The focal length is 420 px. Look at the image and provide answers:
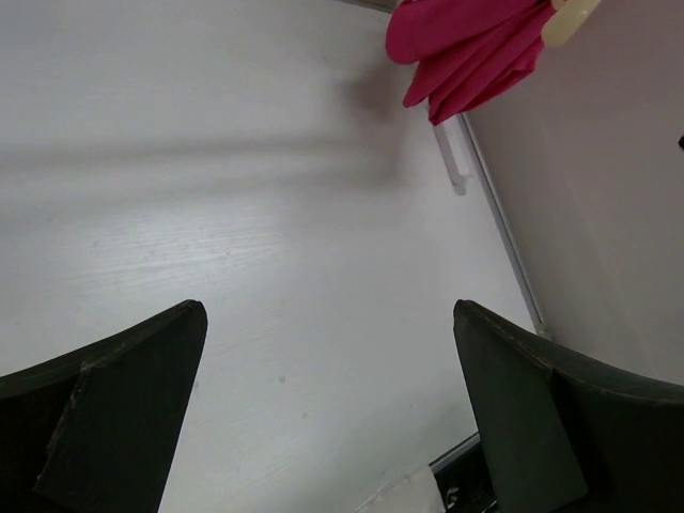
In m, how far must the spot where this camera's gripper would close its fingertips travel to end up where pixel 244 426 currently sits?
0.31

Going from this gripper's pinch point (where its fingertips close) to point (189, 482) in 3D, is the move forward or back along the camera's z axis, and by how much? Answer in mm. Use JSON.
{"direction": "forward", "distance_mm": 222}

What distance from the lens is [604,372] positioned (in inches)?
3.21

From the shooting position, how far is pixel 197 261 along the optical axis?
0.43 meters

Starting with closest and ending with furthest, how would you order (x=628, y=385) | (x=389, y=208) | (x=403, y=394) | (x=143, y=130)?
(x=628, y=385), (x=143, y=130), (x=403, y=394), (x=389, y=208)

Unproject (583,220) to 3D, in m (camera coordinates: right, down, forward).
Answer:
(0.396, -0.070, 0.690)

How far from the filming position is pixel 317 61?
2.014 feet

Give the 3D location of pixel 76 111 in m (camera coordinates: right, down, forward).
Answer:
(-0.267, -0.150, 0.410)

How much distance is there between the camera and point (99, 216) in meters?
0.40

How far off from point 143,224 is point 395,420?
0.36 meters

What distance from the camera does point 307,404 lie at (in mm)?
452

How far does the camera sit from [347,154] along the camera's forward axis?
591 mm

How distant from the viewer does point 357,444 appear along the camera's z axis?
470 mm

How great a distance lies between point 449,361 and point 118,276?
425 millimetres

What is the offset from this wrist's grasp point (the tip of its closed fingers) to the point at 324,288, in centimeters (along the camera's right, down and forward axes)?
(-1.9, 1.5, 35.7)

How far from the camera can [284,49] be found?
0.59 m

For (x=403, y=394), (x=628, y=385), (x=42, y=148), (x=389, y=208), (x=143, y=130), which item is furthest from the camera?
(x=389, y=208)

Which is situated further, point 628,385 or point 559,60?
point 559,60

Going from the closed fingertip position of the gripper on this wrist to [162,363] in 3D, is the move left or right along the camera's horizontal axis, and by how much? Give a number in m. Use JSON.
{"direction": "left", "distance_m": 0.045}

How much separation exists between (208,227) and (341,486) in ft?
1.03

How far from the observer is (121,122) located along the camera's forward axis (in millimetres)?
432

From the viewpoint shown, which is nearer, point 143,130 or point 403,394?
point 143,130

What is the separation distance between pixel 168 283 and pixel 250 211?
0.415 feet

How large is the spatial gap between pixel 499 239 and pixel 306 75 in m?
0.42

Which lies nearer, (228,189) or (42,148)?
(42,148)

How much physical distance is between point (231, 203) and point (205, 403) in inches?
8.46

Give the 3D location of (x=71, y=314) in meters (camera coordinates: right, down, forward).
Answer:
(-0.238, 0.045, 0.360)
